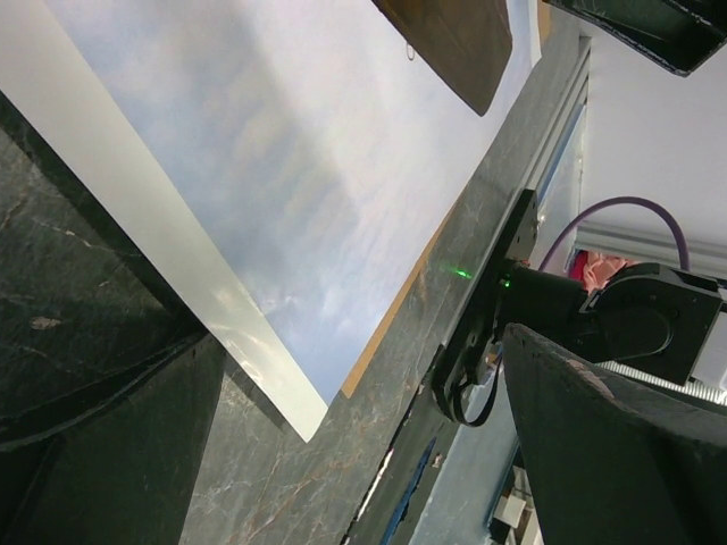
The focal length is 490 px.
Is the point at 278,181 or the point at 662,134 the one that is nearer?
the point at 278,181

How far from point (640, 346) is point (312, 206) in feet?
0.82

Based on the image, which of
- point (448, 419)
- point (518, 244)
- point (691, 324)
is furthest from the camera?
point (518, 244)

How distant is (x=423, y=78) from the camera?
21.5 cm

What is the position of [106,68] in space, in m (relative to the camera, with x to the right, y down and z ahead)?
(-0.053, -0.042, 0.100)

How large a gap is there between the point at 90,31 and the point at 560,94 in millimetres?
438

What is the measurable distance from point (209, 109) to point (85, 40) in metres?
0.03

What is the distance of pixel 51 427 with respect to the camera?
75 millimetres

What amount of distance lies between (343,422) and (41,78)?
192 millimetres

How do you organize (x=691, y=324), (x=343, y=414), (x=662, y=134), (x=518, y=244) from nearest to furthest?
(x=343, y=414), (x=691, y=324), (x=518, y=244), (x=662, y=134)

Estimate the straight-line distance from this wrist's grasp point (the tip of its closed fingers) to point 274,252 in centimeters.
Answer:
3.8

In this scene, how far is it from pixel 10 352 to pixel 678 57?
290 millimetres

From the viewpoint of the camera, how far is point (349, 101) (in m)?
0.17

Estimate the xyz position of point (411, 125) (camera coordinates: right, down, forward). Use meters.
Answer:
(0.021, -0.065, 0.216)

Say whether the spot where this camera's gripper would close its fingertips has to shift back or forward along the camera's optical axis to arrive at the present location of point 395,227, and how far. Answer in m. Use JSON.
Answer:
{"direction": "forward", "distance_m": 0.077}

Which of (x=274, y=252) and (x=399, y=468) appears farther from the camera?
(x=399, y=468)

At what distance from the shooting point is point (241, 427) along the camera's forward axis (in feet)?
0.57

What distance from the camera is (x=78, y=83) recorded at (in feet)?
0.32

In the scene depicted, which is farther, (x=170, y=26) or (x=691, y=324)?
(x=691, y=324)

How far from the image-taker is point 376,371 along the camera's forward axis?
257 millimetres

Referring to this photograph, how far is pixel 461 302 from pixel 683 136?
0.38 metres

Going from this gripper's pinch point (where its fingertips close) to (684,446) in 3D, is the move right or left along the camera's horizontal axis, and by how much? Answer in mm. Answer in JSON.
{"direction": "right", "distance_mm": 43}

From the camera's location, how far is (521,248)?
425mm

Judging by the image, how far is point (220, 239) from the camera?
0.14 meters

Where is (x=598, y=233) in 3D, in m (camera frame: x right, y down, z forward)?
(0.335, -0.056, 0.698)

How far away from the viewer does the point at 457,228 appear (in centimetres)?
30.7

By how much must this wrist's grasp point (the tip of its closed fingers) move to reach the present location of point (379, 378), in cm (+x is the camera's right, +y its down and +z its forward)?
(1.0, 3.8, 11.4)
